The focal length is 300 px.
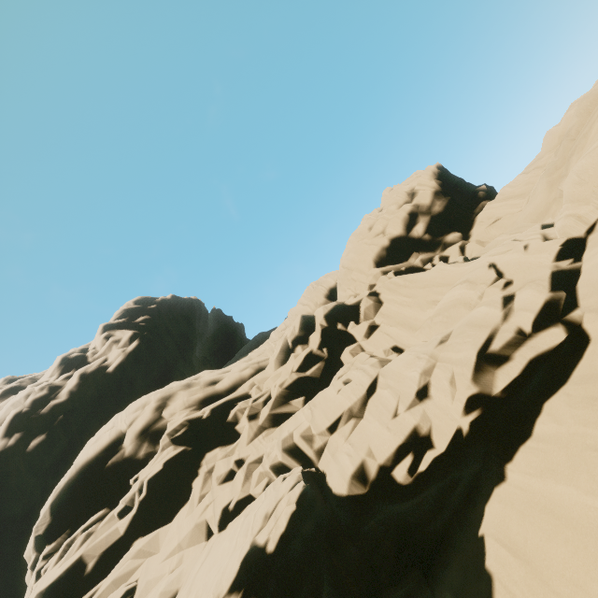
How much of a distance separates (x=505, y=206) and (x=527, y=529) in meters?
18.9

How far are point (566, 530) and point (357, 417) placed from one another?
6.96 m

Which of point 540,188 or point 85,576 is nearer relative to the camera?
point 540,188

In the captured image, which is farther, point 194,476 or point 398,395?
point 194,476

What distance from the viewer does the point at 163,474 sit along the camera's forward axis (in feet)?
60.2

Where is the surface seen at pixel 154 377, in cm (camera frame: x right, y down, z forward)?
(-1990, 1088, 4122)

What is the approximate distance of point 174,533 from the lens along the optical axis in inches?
624

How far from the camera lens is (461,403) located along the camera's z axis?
904 centimetres

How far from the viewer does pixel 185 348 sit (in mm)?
50812

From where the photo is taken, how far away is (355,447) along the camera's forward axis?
1114 centimetres

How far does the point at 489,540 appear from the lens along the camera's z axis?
26.7ft

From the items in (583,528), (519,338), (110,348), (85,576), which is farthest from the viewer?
(110,348)

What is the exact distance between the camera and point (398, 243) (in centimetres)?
2294

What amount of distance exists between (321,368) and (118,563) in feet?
50.5

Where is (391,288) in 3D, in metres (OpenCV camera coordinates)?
(5.57, -0.65, 18.09)

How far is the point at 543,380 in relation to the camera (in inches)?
348

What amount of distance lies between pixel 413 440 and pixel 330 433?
13.1 feet

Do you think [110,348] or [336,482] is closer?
[336,482]

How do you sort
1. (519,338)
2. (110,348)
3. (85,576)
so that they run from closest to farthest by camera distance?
(519,338), (85,576), (110,348)

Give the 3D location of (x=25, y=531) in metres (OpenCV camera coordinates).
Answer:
(-27.56, 23.42, 30.16)

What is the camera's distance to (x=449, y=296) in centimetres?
1305

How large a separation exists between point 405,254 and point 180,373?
37.5 metres

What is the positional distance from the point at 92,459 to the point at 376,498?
21244 mm
